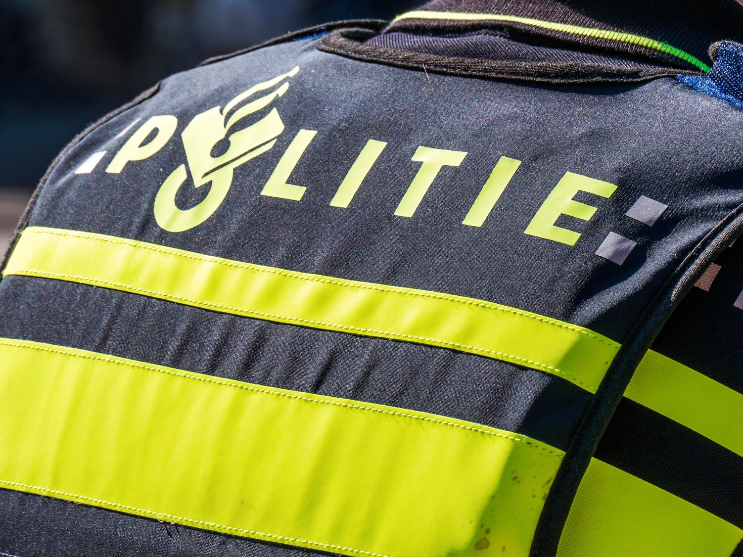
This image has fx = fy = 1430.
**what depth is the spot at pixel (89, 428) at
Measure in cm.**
The spot at pixel (89, 428) has a depth from the camera of 89.4 centimeters.

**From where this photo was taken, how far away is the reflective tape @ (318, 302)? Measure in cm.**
The z-distance from the camera to the reflective tape @ (318, 302) is 85.3 centimeters.

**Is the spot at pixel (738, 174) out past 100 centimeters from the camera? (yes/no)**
no

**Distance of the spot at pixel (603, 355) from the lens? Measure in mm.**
Measured from the camera, the spot at pixel (603, 355) is 789 millimeters away.

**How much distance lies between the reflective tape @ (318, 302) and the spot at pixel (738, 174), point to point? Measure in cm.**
The spot at pixel (738, 174) lies at a distance from the reflective tape @ (318, 302) of about 25.5 centimeters.

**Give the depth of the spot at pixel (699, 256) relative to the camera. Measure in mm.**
The spot at pixel (699, 256) lies at roughly 788 millimeters from the camera.

